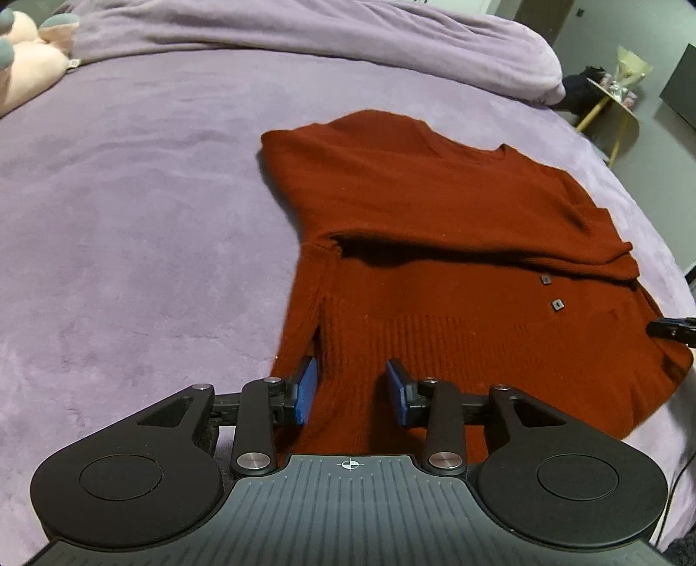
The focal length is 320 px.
Relative to the camera, point (x=328, y=451) sits at a depth of 13 centimeters.
Relative to the camera, point (x=200, y=248) sits at a depth of 21 centimeters.
Relative to the camera, point (x=325, y=259) sits at a depth of 20 centimeters.
Relative to the camera, point (x=170, y=368) sits at a depth of 15 centimeters.
Relative to the camera, point (x=148, y=278) sits at a depth of 18 centimeters.
